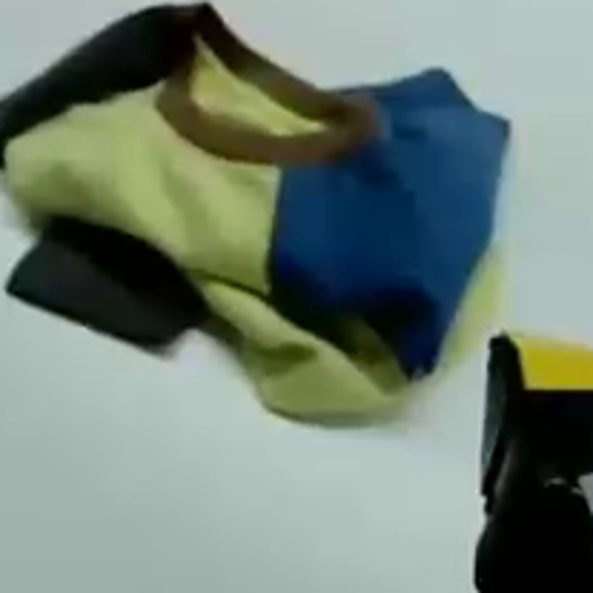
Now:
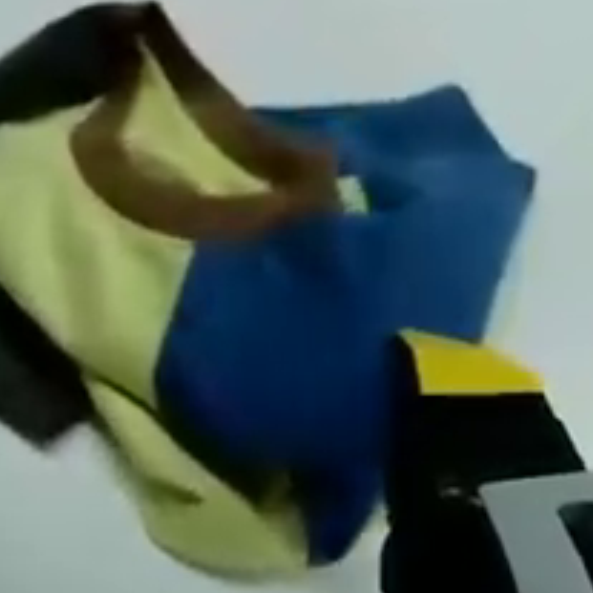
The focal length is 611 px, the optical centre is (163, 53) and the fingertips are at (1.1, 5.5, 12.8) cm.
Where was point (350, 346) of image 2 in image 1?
[410, 228]
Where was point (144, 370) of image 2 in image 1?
[256, 263]
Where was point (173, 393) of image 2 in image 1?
[281, 278]
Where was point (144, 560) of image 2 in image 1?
[259, 420]
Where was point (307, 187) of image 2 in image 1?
[355, 123]
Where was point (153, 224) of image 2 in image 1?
[243, 158]
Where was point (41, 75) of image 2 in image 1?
[108, 65]
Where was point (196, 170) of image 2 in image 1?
[264, 119]
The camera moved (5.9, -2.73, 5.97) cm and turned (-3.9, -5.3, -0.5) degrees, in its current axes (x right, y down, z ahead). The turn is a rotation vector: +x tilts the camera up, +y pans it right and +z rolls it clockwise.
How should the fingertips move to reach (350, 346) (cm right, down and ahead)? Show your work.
Same point in image 1: (410, 228)
Lens distortion: too large to triangulate
Depth by eye ≈ 13.7 cm
Right of the camera ≈ 4.7 cm
Down from the camera ≈ 7.4 cm
From the fingertips = (right, down, depth) - fingertips = (4.7, 7.4, 13.7) - (1.1, 5.5, 12.8) = (3.6, 1.9, 0.9) cm
Would closing now pinch that exact spot? no
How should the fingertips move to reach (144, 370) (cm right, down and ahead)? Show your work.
Same point in image 1: (256, 263)
Lens distortion: significant, but it mostly cancels in the depth
With the camera's turn undone = (256, 263) rotated by (3.9, 5.3, 0.5) degrees = (311, 222)
Disparity in x = 311 - 144 = 167 px
Pixels from centre = 311 - 163 = 148 px
Depth = (focal length * move right - pixels from centre * move ahead) / disparity = (611 * 5.9 - 148 * 5.97) / 167 = (3604.9 - 883.56) / 167 = 2721.34 / 167 = 16.3 cm
Right of the camera ≈ -0.6 cm
Down from the camera ≈ 9.4 cm
From the fingertips = (right, down, depth) - fingertips = (-0.6, 9.4, 16.3) - (1.1, 5.5, 12.8) = (-1.7, 3.9, 3.5) cm
Would closing now pinch that exact spot? no
